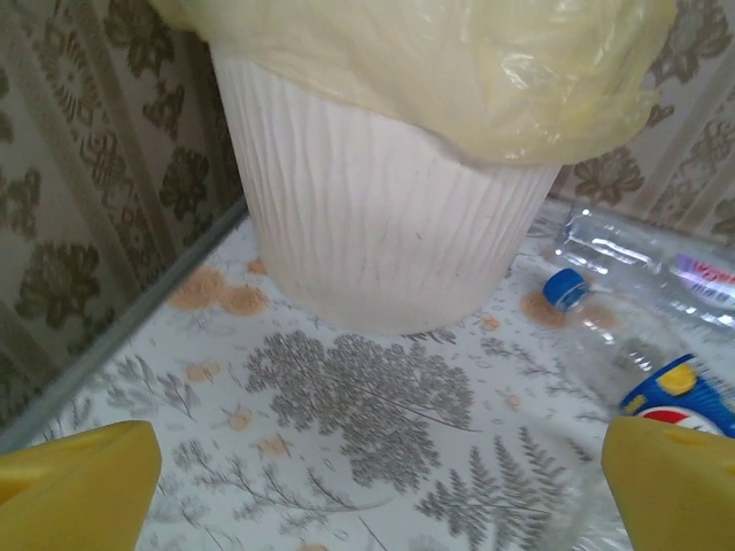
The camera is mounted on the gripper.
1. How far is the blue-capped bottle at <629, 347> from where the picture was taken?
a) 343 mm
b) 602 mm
a) 343 mm
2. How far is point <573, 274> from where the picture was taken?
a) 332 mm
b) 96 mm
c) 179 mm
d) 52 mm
a) 332 mm
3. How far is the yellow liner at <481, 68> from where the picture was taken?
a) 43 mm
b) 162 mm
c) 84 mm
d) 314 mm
b) 162 mm
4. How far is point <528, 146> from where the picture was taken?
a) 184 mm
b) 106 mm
a) 184 mm
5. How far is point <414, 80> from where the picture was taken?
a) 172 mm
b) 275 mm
a) 172 mm
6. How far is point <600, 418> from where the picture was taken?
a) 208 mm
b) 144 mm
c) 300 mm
c) 300 mm
